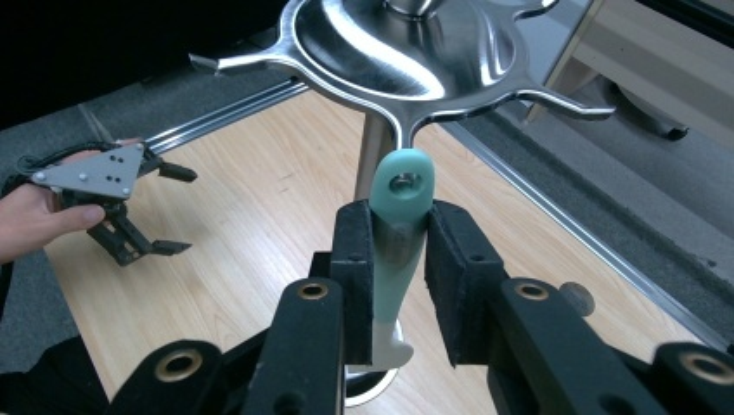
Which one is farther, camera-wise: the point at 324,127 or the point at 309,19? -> point at 324,127
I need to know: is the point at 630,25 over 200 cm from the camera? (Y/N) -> N
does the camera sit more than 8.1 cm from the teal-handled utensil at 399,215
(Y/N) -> Y
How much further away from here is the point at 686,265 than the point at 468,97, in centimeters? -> 117.1
